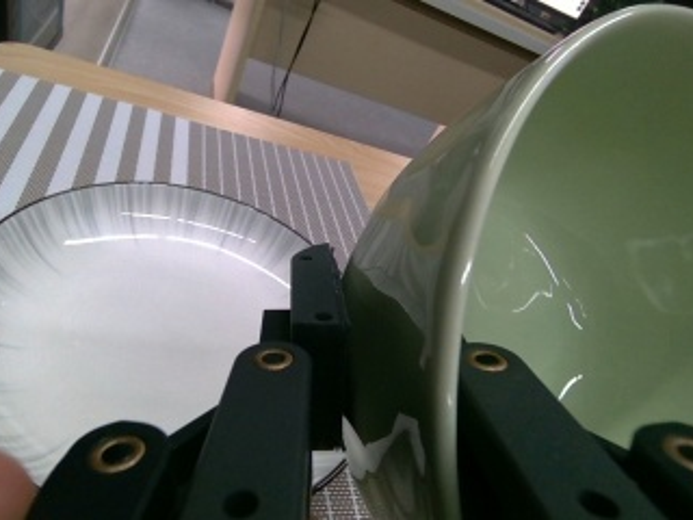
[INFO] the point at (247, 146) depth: 39.2 cm
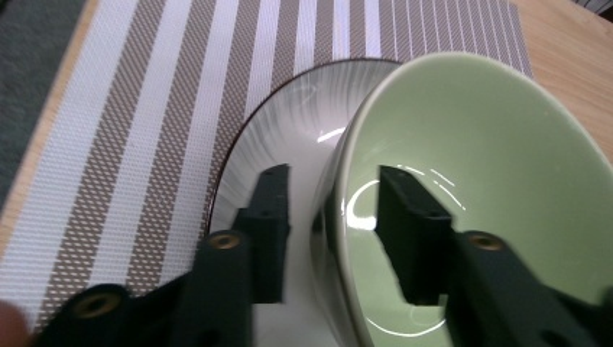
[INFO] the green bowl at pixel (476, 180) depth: 14.6 cm
